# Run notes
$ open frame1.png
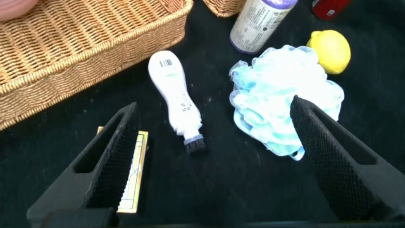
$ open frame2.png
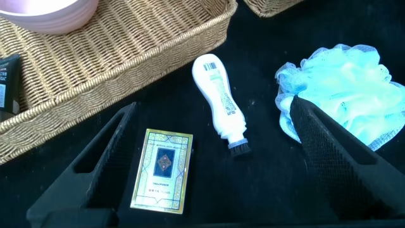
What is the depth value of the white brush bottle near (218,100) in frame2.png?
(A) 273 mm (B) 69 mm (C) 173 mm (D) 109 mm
(A)
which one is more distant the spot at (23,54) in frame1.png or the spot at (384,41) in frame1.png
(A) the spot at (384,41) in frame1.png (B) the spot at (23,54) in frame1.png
(A)
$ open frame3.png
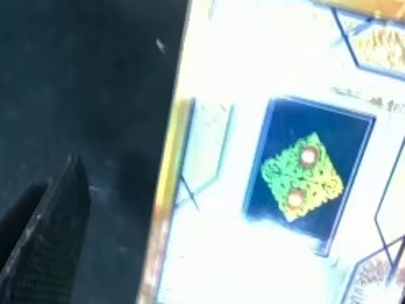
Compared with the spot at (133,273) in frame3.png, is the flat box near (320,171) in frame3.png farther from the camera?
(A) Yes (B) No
(B)
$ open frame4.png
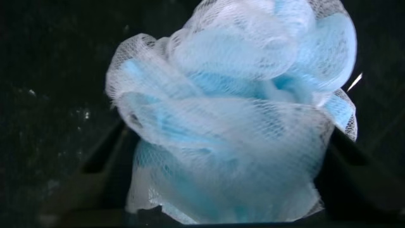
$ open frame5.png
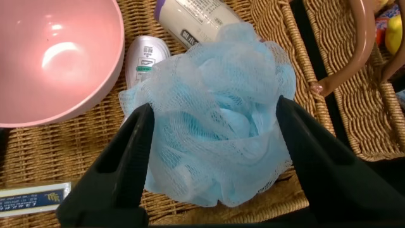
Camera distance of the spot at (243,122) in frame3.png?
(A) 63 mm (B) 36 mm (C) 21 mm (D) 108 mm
(D)
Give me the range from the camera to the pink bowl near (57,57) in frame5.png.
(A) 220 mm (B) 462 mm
(A)
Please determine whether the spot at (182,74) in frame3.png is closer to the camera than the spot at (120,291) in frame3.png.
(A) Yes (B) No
(A)
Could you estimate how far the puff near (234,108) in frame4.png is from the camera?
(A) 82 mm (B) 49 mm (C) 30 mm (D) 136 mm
(A)
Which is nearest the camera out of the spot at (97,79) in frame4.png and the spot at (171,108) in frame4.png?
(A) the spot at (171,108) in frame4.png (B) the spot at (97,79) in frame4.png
(A)
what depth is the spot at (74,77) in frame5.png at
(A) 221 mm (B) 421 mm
(A)
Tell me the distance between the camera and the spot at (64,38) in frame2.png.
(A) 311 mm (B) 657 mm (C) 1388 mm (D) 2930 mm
(A)
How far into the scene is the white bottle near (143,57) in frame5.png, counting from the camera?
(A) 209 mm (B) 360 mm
(A)
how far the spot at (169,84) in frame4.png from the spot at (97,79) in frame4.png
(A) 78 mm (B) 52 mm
(A)
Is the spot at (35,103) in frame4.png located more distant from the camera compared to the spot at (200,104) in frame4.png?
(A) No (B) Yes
(B)
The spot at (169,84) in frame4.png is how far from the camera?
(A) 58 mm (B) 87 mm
(B)
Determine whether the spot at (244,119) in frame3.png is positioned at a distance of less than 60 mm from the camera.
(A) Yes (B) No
(B)
